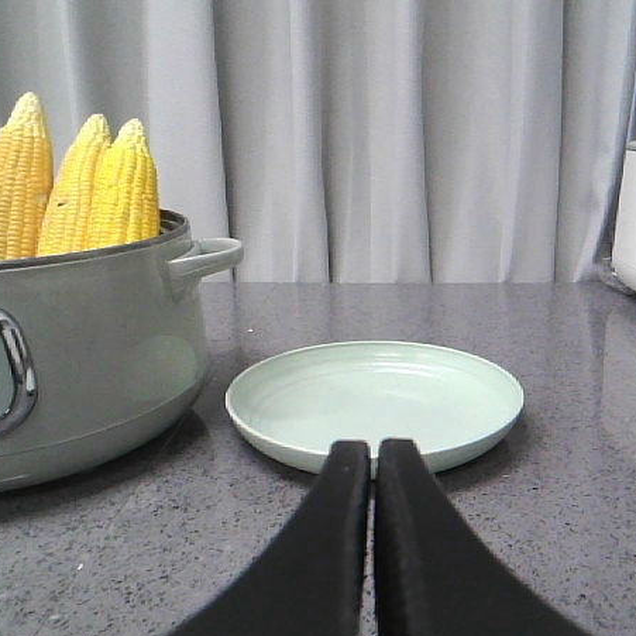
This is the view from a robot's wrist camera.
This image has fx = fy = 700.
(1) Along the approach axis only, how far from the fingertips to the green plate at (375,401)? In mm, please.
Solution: 336
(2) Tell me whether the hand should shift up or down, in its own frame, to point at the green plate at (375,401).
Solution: down
